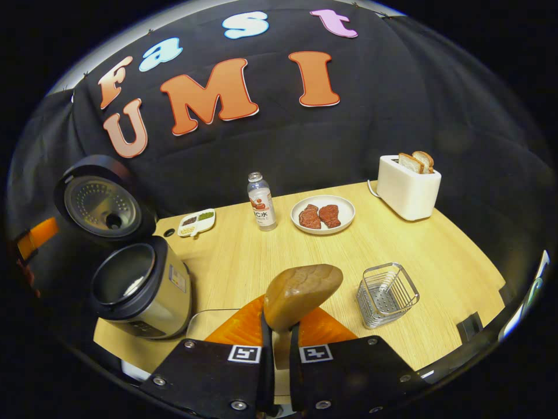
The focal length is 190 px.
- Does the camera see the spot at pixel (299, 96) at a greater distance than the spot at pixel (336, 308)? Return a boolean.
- true
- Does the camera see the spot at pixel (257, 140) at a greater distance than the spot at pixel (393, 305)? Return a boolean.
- true
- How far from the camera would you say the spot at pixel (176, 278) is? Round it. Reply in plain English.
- Around 0.30 metres.
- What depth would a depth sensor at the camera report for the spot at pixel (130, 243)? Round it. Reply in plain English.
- 0.32 metres or so.
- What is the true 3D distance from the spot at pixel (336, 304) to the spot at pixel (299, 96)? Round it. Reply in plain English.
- They're about 0.71 metres apart.
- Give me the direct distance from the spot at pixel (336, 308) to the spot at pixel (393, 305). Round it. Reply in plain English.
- roughly 0.11 metres
